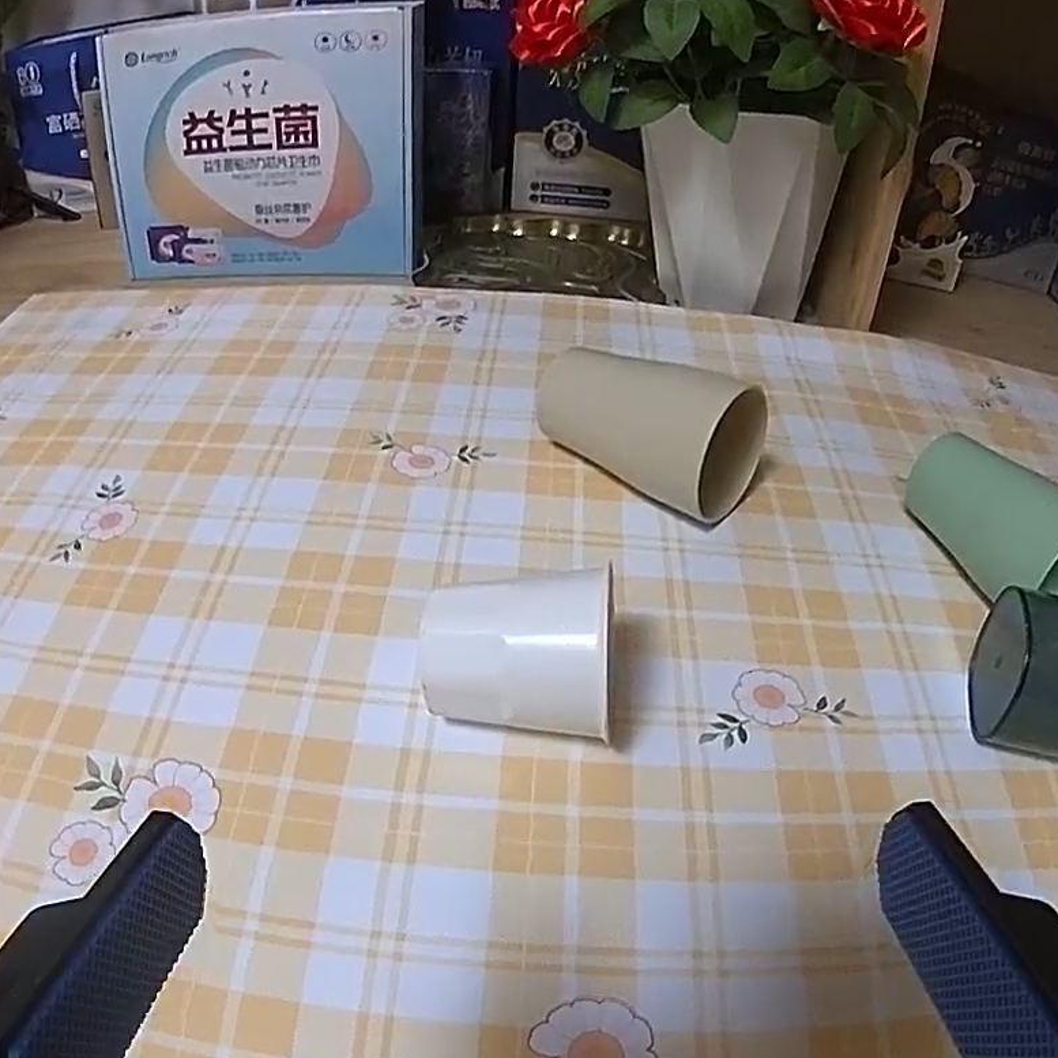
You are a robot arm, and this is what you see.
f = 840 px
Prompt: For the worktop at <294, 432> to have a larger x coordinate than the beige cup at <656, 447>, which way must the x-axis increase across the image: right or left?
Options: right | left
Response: left

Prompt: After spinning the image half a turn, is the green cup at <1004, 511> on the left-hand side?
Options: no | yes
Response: yes

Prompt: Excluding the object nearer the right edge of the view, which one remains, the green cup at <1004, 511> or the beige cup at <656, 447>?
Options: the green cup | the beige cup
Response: the beige cup

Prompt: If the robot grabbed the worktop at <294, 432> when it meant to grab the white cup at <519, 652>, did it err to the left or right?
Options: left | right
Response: left

